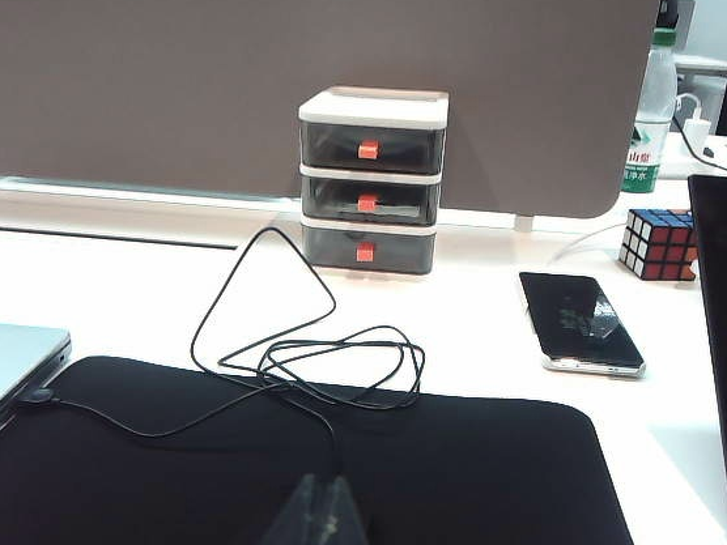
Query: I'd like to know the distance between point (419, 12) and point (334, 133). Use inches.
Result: 7.1 inches.
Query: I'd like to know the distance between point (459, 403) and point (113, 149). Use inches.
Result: 21.7 inches.
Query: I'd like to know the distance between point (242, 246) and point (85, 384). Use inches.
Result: 10.3 inches.
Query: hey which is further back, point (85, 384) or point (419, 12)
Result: Point (419, 12).
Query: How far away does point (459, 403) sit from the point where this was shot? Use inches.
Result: 15.4 inches.
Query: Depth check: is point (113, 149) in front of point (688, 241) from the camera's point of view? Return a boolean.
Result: False
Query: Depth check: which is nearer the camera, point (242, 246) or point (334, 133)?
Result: Point (334, 133).
